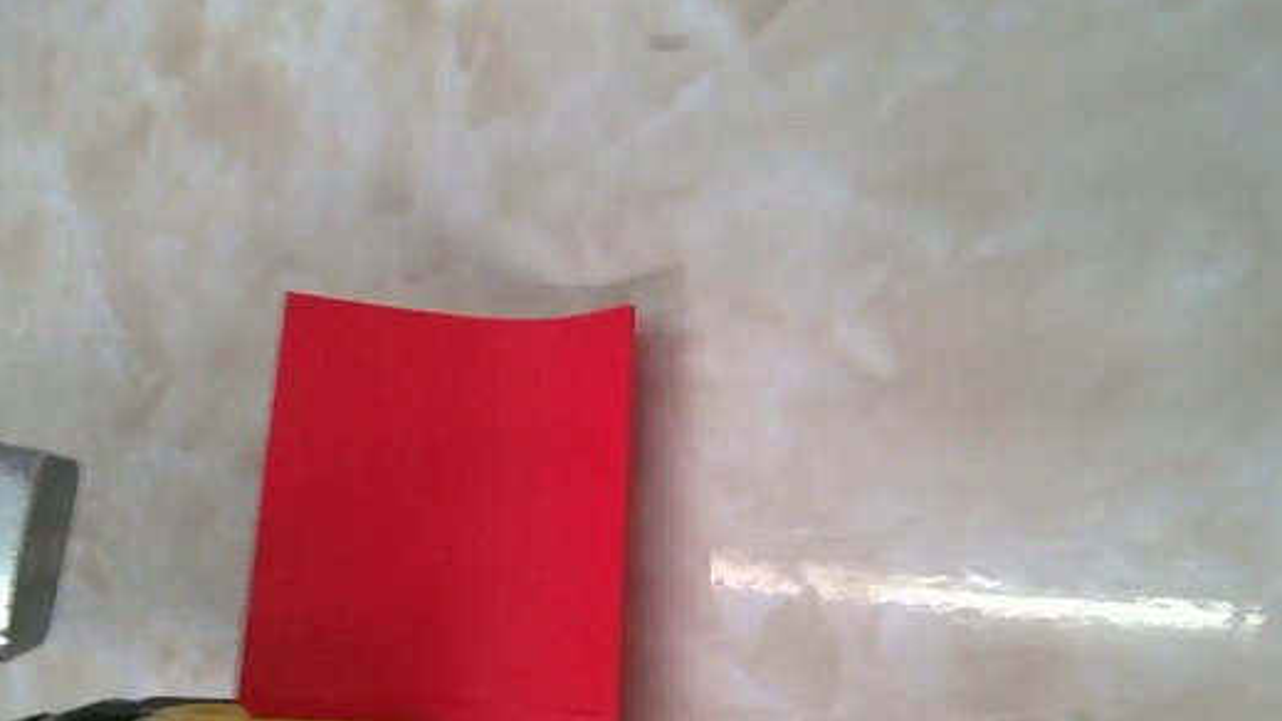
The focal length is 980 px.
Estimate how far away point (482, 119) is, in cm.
27.7
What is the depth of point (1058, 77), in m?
0.19
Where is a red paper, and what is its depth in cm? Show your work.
Position in the image: (445, 492)
Edges: (240, 677), (615, 694)
Size in the image = √((615 − 240)² + (694 − 677)²) = 375 px
Physical size ≈ 8.8 cm
Depth = focal length × physical size / size in the image = 980 × 8.8 / 375 = 23.0 cm
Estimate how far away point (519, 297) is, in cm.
26.6
